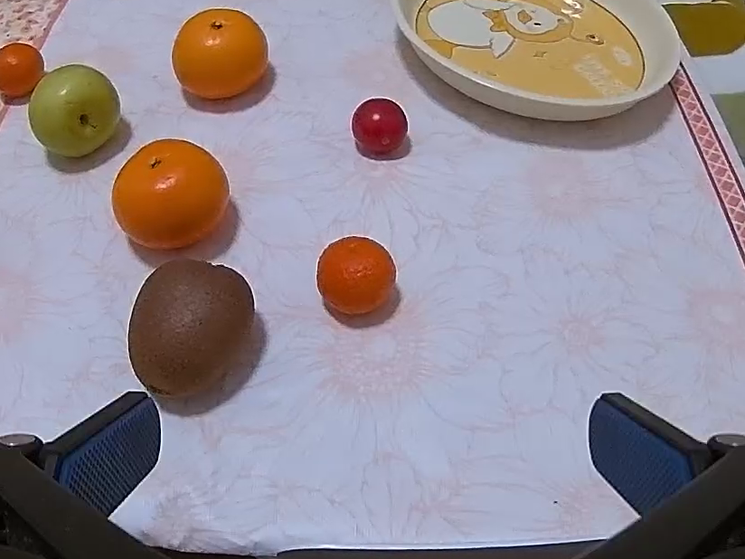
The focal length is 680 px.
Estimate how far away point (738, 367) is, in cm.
30.2
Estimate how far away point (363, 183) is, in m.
0.37
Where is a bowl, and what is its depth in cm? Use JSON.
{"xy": [538, 31], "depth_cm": 45.3}
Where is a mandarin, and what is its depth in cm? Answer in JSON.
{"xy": [171, 190], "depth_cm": 30.8}
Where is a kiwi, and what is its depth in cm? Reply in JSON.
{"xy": [191, 321], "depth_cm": 26.9}
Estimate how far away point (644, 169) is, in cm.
38.2
